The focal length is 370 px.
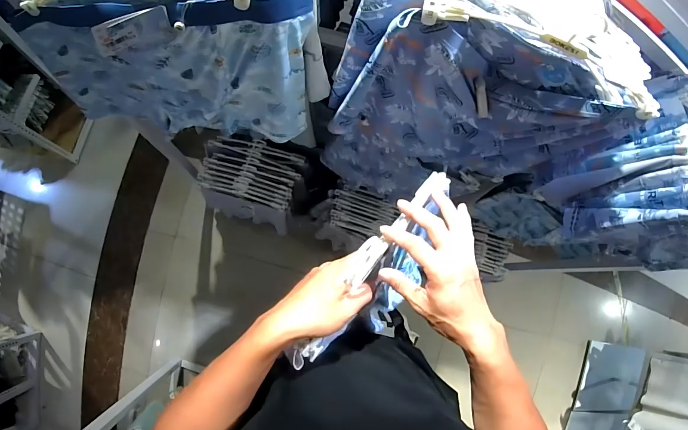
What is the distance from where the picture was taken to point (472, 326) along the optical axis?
1.130 ft

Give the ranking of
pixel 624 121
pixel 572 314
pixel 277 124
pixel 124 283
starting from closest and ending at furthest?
pixel 624 121 < pixel 277 124 < pixel 124 283 < pixel 572 314

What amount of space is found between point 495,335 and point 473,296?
2.04 inches

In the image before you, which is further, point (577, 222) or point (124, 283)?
point (124, 283)

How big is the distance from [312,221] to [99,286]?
3.596 feet

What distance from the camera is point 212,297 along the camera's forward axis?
57.06 inches

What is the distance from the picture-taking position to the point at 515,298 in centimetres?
191.2

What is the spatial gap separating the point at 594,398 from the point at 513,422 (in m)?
2.196

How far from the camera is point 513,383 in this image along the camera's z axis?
0.343 m

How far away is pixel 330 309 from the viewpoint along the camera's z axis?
1.176 feet

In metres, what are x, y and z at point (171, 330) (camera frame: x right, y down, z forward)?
(-0.786, 0.485, 1.454)

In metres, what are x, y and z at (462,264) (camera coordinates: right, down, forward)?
(0.121, 0.049, 0.358)

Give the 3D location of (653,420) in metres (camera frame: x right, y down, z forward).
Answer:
(1.430, 0.863, 1.013)

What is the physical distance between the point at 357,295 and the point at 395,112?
258 mm

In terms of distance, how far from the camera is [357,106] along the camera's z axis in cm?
47.2

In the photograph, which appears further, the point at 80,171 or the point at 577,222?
the point at 80,171

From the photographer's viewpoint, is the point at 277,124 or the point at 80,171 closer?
the point at 277,124

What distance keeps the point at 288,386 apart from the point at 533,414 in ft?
0.981

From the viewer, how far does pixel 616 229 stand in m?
0.429

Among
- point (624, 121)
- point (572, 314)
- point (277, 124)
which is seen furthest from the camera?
point (572, 314)

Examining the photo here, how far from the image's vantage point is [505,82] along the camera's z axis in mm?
380

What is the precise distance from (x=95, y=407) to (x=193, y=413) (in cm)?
154.0

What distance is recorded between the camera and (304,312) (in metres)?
0.355
